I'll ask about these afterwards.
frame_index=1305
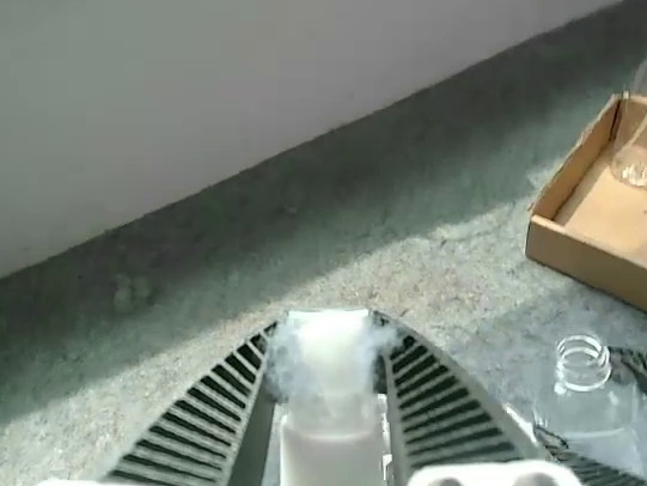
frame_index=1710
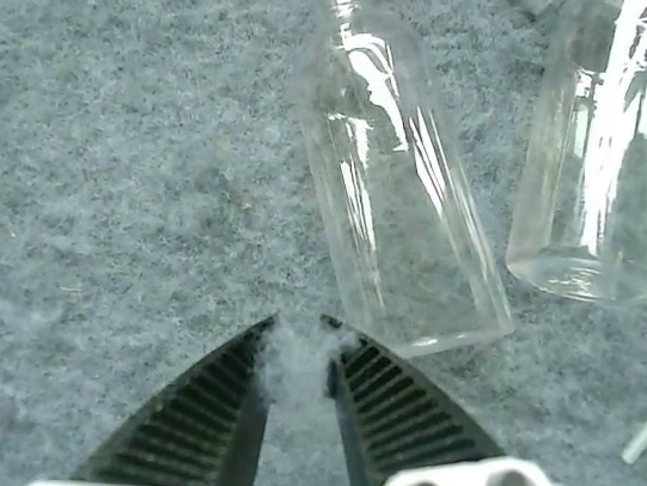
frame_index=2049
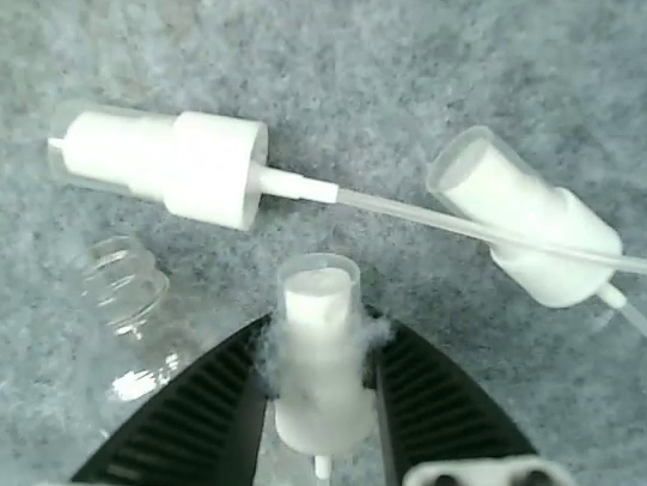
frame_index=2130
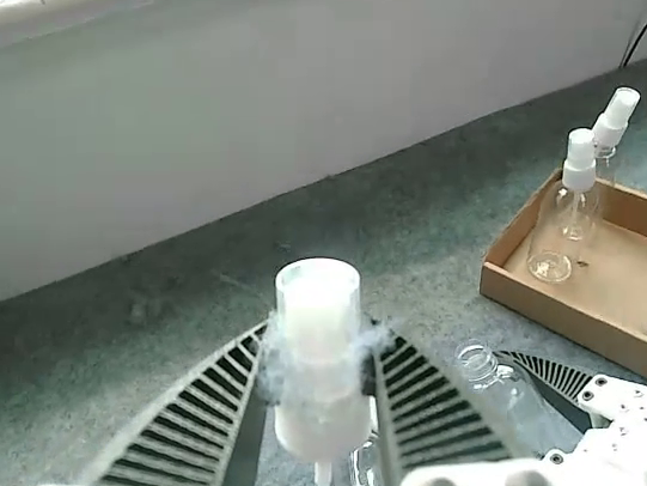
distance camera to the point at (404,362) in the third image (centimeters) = 10.5
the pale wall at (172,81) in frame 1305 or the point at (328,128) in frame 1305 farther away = point at (328,128) in frame 1305
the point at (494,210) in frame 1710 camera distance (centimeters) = 17.3
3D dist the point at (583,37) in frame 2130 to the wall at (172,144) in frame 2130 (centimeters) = 49.5
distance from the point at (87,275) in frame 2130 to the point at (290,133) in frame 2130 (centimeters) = 25.6
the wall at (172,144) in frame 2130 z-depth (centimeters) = 51.5
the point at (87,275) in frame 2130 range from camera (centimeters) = 55.6
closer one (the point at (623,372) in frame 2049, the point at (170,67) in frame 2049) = point at (170,67) in frame 2049
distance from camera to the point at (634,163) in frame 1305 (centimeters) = 44.3
